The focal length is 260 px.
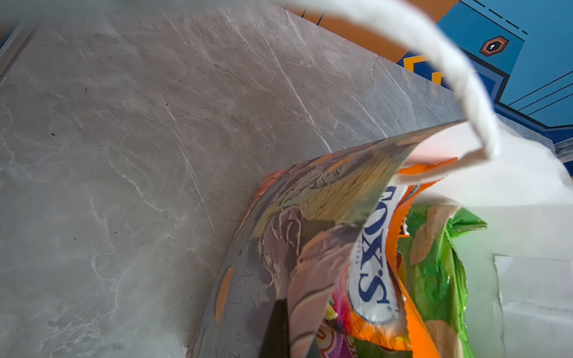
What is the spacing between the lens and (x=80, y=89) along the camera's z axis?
0.326 m

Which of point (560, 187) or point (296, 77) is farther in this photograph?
point (296, 77)

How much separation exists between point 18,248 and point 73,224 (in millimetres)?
46

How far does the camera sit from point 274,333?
0.078 m

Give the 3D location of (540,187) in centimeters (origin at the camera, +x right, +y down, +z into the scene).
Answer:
(18.3, 0.5, 18.1)

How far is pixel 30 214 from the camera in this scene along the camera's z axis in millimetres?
275

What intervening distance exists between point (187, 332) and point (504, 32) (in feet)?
2.350

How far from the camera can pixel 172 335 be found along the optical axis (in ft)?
0.936

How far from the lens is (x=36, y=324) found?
0.254 metres

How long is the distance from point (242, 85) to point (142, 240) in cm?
25.0

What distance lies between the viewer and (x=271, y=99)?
417 mm

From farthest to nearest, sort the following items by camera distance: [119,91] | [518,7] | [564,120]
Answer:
[564,120]
[518,7]
[119,91]

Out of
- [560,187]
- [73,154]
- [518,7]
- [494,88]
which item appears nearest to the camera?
[560,187]

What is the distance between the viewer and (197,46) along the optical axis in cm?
40.0

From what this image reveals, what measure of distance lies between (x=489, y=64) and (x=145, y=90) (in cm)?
69.0

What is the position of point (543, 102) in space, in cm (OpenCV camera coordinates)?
(65.6, -18.3, 63.2)

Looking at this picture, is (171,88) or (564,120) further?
(564,120)

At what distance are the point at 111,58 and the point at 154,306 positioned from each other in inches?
11.98

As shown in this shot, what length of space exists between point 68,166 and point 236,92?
8.94 inches

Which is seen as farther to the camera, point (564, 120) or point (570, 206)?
point (564, 120)

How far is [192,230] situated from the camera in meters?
0.321

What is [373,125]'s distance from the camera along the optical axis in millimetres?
478

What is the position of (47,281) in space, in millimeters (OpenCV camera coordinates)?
(-237, 95, 265)
